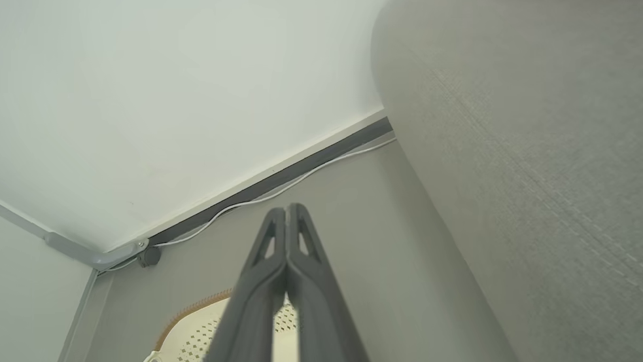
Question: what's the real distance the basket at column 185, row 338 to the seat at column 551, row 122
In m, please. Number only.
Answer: 0.574

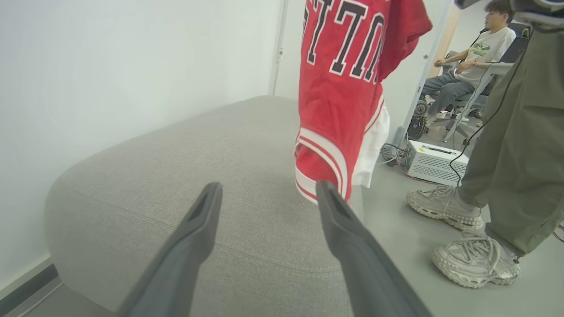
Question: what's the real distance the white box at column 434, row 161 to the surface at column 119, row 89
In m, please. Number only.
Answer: 1.374

